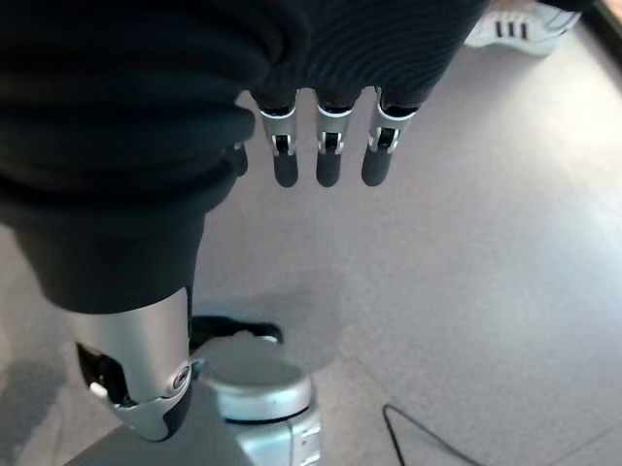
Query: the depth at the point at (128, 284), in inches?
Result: 2.7 in.
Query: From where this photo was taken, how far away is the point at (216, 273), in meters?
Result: 0.595 m.
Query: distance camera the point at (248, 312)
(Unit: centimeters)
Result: 58.5 cm.
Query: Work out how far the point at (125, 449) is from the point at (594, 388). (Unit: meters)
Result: 0.821 m.
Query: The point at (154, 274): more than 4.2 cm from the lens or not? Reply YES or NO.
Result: YES.
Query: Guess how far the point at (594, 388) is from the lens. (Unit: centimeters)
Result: 59.7 cm.
